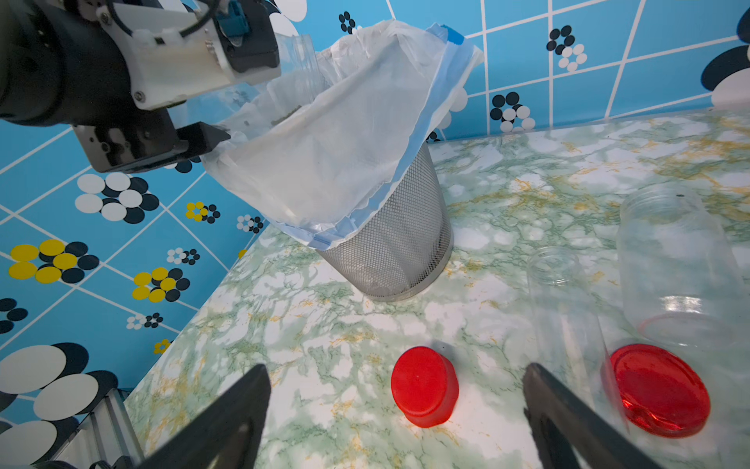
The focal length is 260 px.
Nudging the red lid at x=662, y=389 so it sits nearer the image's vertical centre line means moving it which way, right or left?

Left

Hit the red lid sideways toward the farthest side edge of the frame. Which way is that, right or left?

Left

